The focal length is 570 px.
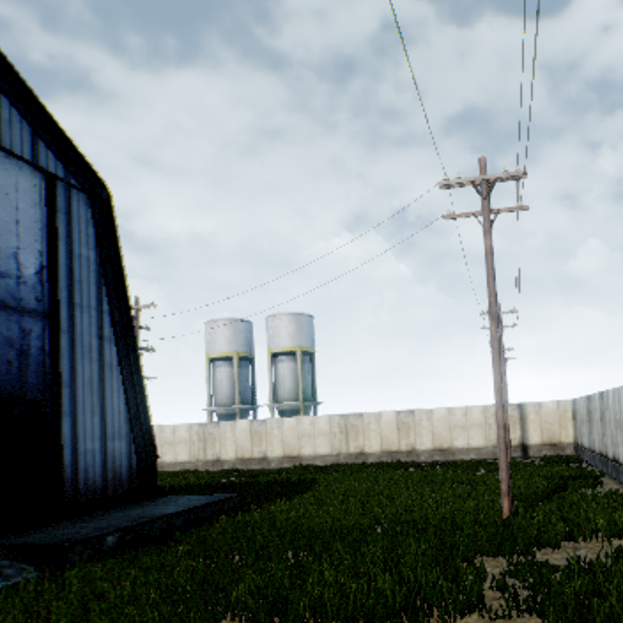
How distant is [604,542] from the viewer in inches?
442

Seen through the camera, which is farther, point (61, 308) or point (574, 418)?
point (574, 418)

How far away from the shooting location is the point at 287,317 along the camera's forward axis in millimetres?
49040

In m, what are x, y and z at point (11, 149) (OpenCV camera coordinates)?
(-8.29, -4.38, 18.64)

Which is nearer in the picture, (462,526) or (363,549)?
(363,549)

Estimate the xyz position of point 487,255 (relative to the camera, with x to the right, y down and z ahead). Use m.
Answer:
(4.73, -1.44, 14.86)

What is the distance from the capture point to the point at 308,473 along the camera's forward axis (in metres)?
32.8

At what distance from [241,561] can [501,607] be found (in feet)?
21.9

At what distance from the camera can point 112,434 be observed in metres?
20.5

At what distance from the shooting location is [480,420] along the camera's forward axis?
120ft

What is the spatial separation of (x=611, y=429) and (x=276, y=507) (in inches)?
534

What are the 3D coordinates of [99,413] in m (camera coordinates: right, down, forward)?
(-6.90, 3.56, 20.11)

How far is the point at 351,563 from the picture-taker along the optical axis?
956cm

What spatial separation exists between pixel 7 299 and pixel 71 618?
35.8ft

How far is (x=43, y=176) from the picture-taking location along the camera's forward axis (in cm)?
1958

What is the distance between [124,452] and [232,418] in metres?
29.4

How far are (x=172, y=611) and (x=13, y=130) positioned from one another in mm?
15271

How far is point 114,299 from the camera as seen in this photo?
21.7 m

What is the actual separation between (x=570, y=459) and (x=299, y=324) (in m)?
26.3

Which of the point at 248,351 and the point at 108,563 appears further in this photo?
the point at 248,351

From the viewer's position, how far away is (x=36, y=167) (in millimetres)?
19320

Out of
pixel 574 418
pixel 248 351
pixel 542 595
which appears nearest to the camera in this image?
pixel 542 595

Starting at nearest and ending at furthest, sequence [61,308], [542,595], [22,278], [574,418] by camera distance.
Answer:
[542,595] → [22,278] → [61,308] → [574,418]
